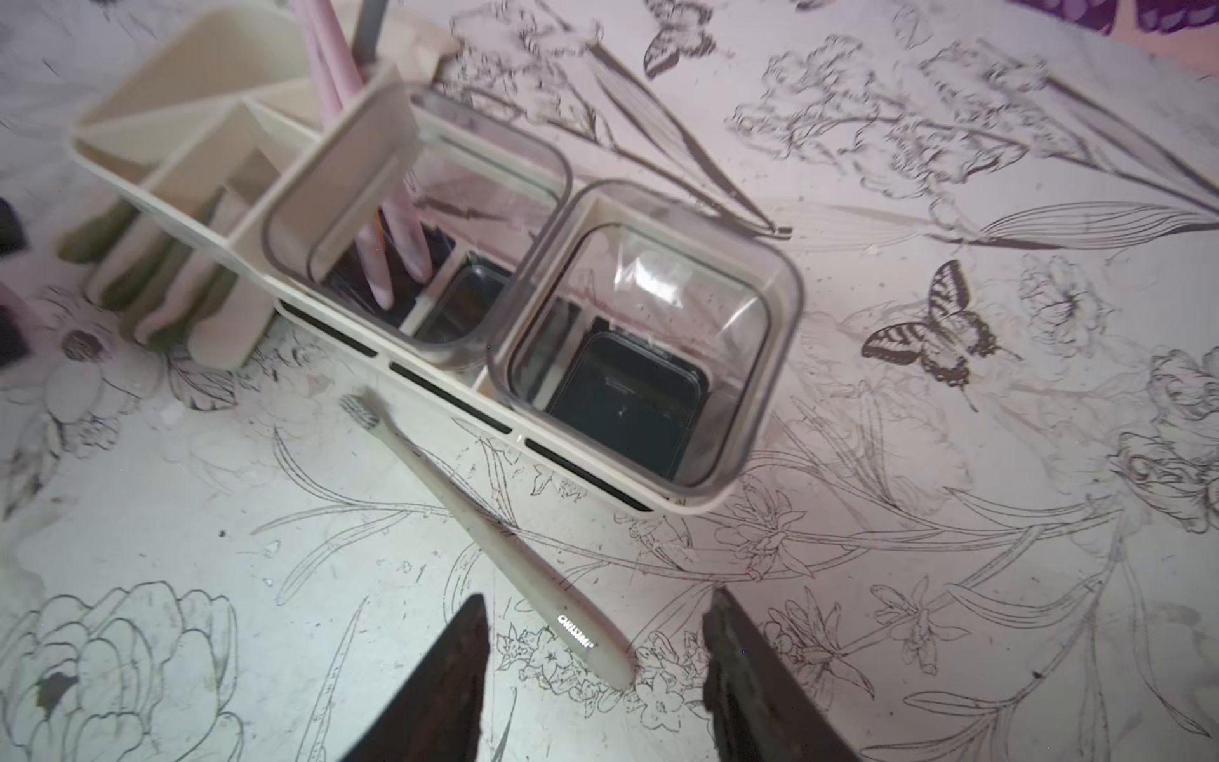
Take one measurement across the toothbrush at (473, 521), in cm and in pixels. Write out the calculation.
Actual span ~ 18.5 cm
Edge pixels: (349, 394), (632, 683)
Span in the image = sqrt((632 - 349)**2 + (683 - 394)**2) = 404 px
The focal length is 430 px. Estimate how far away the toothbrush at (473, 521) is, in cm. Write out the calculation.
Depth = focal length * actual span / span in the image = 430 * 18.5 / 404 = 19.7 cm
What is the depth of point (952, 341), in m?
0.249
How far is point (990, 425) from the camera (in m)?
0.235
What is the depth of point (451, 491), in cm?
20.7
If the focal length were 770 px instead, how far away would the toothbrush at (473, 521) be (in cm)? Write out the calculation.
Depth = focal length * actual span / span in the image = 770 * 18.5 / 404 = 35.3 cm
